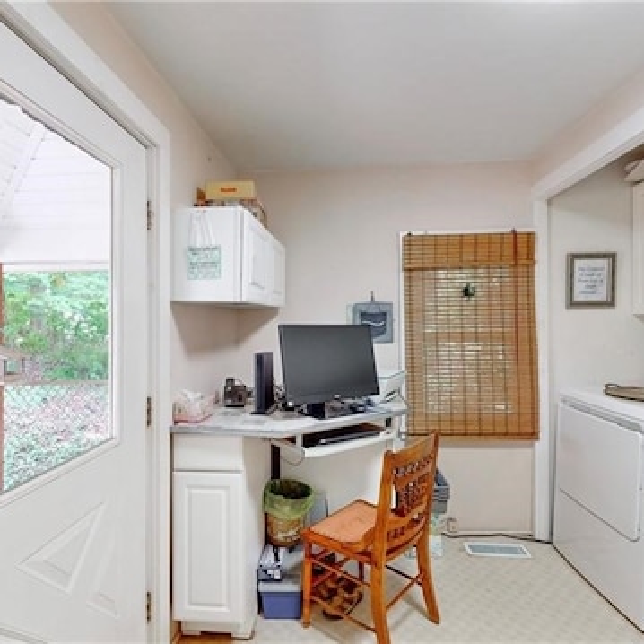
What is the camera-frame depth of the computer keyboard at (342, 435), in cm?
192.1
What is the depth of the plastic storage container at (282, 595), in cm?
188.0
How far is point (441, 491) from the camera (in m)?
2.402
